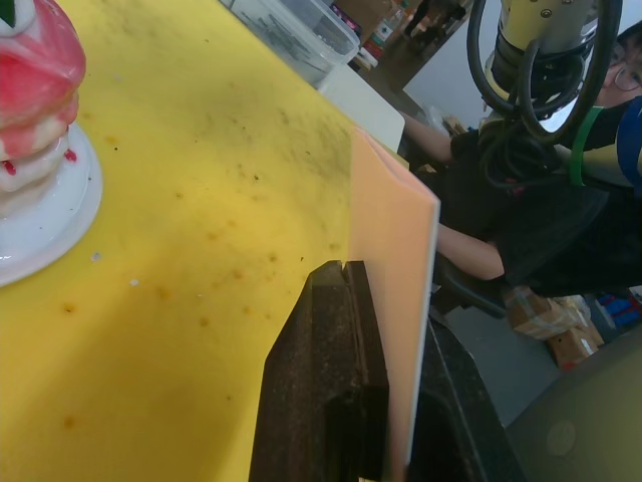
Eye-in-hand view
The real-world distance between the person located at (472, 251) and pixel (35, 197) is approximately 88 centimeters.
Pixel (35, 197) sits 14 centimeters from the camera.
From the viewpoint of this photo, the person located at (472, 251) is 89 centimeters away.
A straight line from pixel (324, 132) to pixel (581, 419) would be 27 centimeters long.
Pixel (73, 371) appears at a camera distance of 12 centimeters.
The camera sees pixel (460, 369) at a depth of 6 centimeters.
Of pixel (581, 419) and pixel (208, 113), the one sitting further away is pixel (208, 113).
